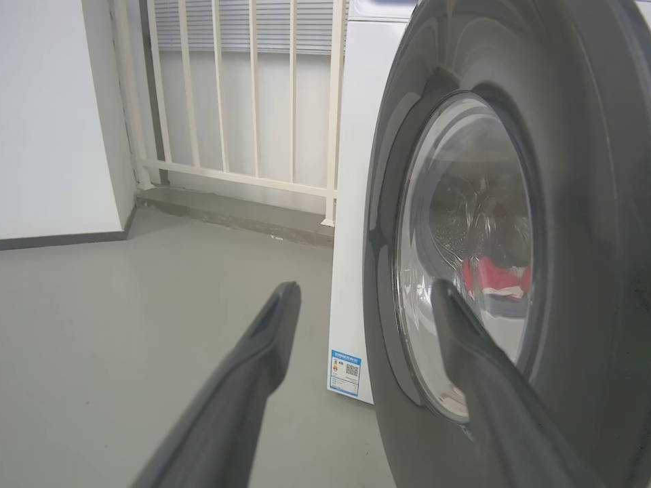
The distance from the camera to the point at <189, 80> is 1.44 metres.
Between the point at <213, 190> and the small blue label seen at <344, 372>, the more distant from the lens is the point at <213, 190>.
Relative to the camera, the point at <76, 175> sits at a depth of 1.38 metres.
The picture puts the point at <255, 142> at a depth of 1.43 metres.
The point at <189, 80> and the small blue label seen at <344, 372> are 1.37 metres apart.
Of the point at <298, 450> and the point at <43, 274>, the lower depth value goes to the point at <298, 450>.
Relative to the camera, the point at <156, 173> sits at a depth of 1.78 metres.
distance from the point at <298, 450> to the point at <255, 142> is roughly 1.17 metres
